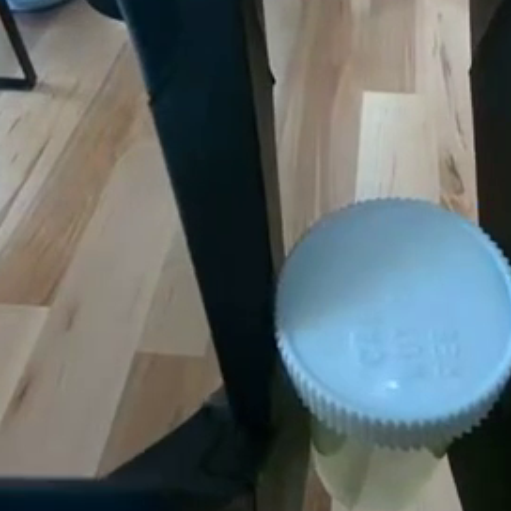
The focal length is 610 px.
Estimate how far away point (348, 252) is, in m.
0.072
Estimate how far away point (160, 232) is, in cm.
30.6
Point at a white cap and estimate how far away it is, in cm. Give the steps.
Position in the image: (397, 299)
Edge pixels: (401, 200), (401, 448)
Apparent span = 448 - 200 = 248 px
True span ≈ 2.9 cm
Distance from the camera = focal length * true span / apparent span = 610 * 2.9 / 248 = 7.1 cm
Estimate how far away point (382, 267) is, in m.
0.071
